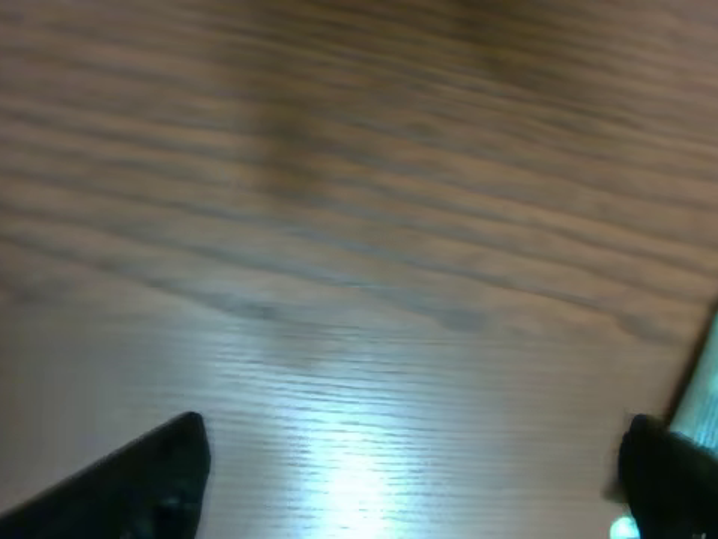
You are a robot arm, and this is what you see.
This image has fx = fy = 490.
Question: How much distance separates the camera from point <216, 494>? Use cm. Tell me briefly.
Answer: It's about 21.3 cm away.

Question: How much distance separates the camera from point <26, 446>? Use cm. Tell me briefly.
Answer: It's about 20.4 cm away.

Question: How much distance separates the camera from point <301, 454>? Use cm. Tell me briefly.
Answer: It's about 21.0 cm away.

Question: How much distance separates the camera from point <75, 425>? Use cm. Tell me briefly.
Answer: It's about 20.3 cm away.

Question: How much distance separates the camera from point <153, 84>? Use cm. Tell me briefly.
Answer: It's about 17.5 cm away.

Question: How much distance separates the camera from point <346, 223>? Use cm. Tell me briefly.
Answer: It's about 18.8 cm away.

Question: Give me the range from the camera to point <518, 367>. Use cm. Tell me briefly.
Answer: It's roughly 20.5 cm from the lens.

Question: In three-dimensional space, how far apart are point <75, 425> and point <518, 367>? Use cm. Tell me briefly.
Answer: Roughly 18.1 cm in a straight line.

